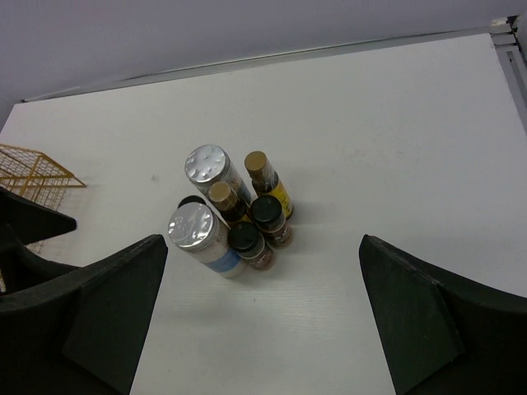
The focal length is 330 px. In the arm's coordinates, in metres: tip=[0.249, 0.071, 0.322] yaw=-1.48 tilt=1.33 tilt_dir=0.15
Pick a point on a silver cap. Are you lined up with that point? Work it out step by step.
Silver cap: at (193, 224)
Where the gripper would land, going straight down: (322, 319)
Offset right in the image ≈ -0.127 m
Offset up in the image ≈ 0.091 m
Image right, in the arm's axes = (cos(yaw), sin(yaw)) = (cos(-1.48), sin(-1.48)) = (0.091, -0.996)
Image up, in the arm's axes = (-sin(yaw), cos(yaw)) = (0.996, 0.091)
Move = offset right · image right + offset up · image up = -0.127 · (0.091, -0.996) + 0.091 · (0.996, 0.091) = (0.079, 0.135) m
New position = tip + move = (0.249, 0.071) + (0.079, 0.135) = (0.328, 0.206) m
Length of the move = √(0.079² + 0.135²) = 0.156 m
Lined up (within 0.02 m)? 0.156 ≥ 0.02, so no
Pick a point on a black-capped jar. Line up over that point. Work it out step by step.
Black-capped jar: at (245, 239)
Where the gripper would land, going straight down: (322, 319)
Offset right in the image ≈ -0.078 m
Offset up in the image ≈ 0.085 m
Image right, in the arm's axes = (cos(yaw), sin(yaw)) = (cos(-1.48), sin(-1.48)) = (0.091, -0.996)
Image up, in the arm's axes = (-sin(yaw), cos(yaw)) = (0.996, 0.091)
Move = offset right · image right + offset up · image up = -0.078 · (0.091, -0.996) + 0.085 · (0.996, 0.091) = (0.078, 0.085) m
New position = tip + move = (0.249, 0.071) + (0.078, 0.085) = (0.327, 0.156) m
Length of the move = √(0.078² + 0.085²) = 0.115 m
Already lined up (within 0.02 m)? 0.115 ≥ 0.02, so no
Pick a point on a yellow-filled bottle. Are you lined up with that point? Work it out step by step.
Yellow-filled bottle: at (266, 181)
Where the gripper would land, going straight down: (322, 319)
Offset right in the image ≈ -0.047 m
Offset up in the image ≈ 0.153 m
Image right, in the arm's axes = (cos(yaw), sin(yaw)) = (cos(-1.48), sin(-1.48)) = (0.091, -0.996)
Image up, in the arm's axes = (-sin(yaw), cos(yaw)) = (0.996, 0.091)
Move = offset right · image right + offset up · image up = -0.047 · (0.091, -0.996) + 0.153 · (0.996, 0.091) = (0.148, 0.061) m
New position = tip + move = (0.249, 0.071) + (0.148, 0.061) = (0.397, 0.132) m
Length of the move = √(0.148² + 0.061²) = 0.160 m
Lined up (within 0.02 m)? 0.160 ≥ 0.02, so no
